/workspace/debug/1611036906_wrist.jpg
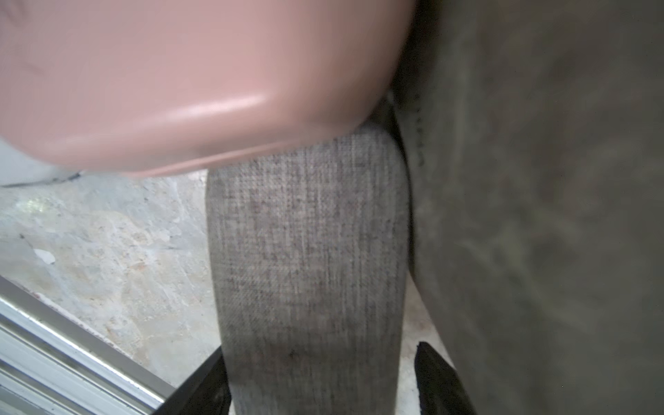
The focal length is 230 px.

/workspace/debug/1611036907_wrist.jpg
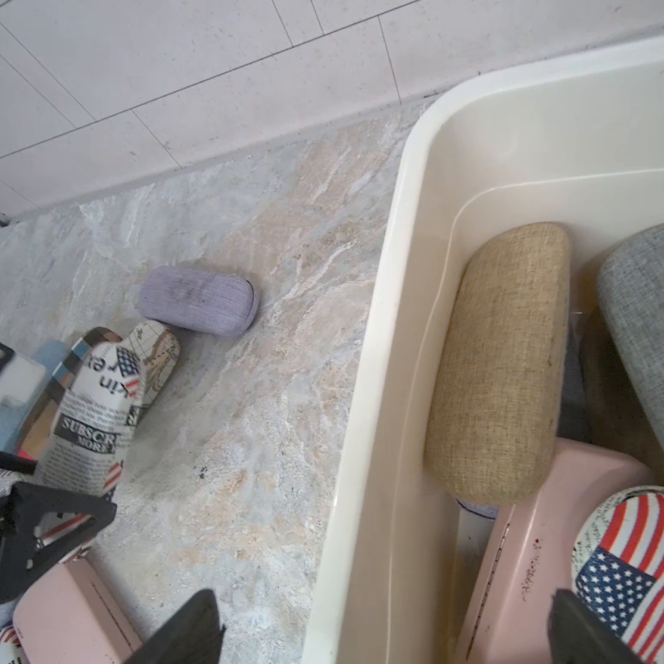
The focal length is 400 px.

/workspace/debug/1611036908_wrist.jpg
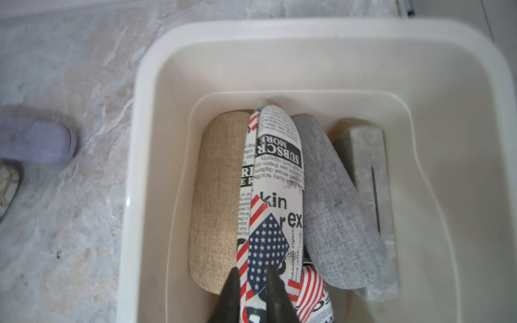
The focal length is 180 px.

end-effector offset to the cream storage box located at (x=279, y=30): Right 1.8 cm, up 11.2 cm and forward 8.5 cm.
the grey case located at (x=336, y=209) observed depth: 16.1 cm.
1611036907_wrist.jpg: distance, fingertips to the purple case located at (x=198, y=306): 39.6 cm.
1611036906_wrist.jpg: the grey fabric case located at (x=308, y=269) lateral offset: Left 0.4 cm.
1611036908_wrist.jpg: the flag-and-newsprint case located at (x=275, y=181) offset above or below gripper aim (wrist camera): Up 2.5 cm.
